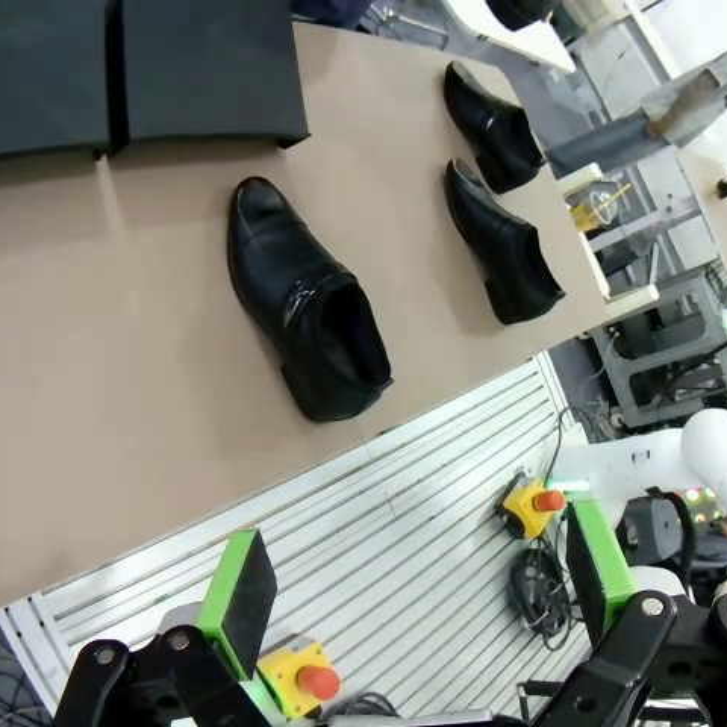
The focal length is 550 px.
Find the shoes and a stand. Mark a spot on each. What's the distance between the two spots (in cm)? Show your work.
Shoes: at (308, 303), depth: about 49.4 cm
Stand: at (203, 68), depth: about 46.8 cm
Difference in the image plane: about 26.9 cm
Depth difference = 49.4 - 46.8 = 2.6 cm
Straight-line distance = sqrt(difference in the image plane^2 + depth difference^2) = sqrt(26.9^2 + 2.6^2) = 27.0 cm
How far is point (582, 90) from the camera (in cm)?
375.1
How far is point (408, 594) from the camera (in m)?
0.746
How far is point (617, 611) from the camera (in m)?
0.093
